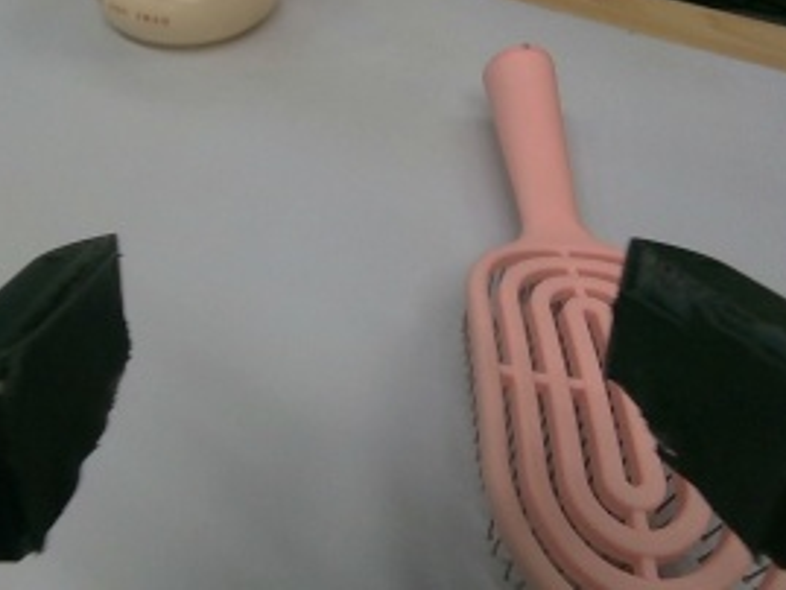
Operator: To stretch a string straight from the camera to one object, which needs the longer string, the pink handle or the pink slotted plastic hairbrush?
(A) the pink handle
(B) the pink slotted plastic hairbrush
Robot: (A) the pink handle
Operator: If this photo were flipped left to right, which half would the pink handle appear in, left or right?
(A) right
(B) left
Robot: (B) left
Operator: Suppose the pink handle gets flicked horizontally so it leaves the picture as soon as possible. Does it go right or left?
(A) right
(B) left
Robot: (A) right
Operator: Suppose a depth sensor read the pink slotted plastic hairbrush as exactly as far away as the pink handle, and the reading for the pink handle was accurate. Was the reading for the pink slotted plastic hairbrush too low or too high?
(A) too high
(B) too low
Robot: (A) too high
